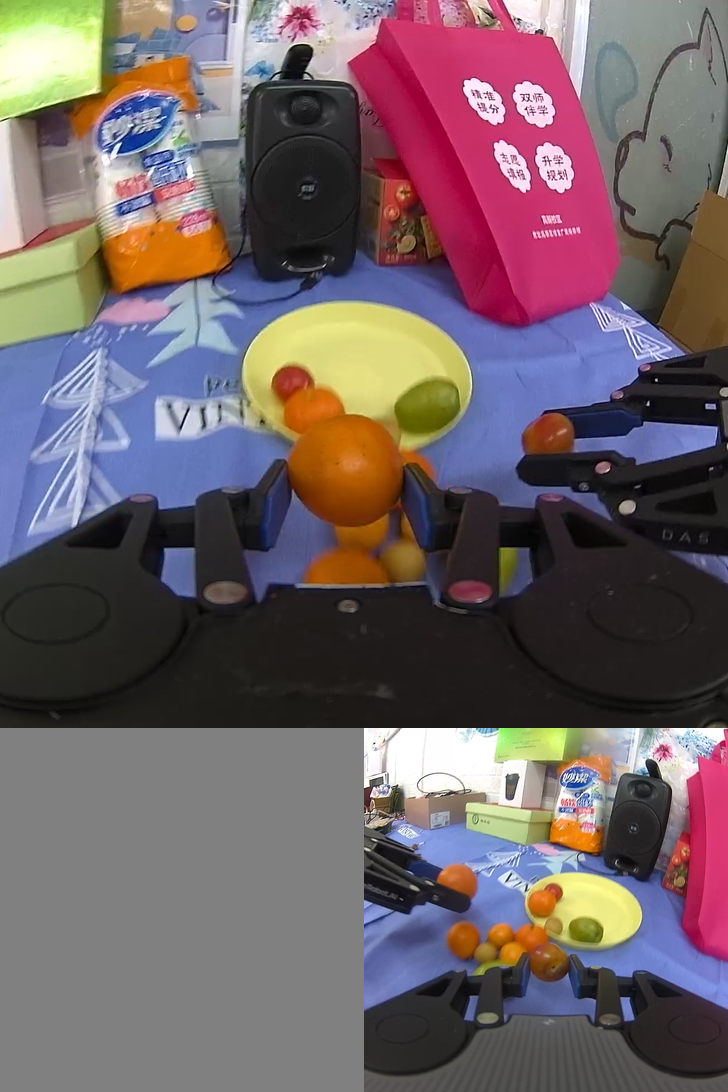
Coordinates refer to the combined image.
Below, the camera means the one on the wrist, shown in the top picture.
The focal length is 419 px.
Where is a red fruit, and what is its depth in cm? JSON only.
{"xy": [291, 380], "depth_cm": 30.1}
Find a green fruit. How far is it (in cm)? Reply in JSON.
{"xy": [426, 404], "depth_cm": 28.4}
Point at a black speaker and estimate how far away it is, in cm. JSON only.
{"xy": [304, 180], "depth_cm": 40.8}
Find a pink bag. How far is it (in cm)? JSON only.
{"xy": [498, 167], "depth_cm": 41.6}
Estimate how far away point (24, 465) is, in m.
0.229
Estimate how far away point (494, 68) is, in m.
0.426
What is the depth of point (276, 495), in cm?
11.7
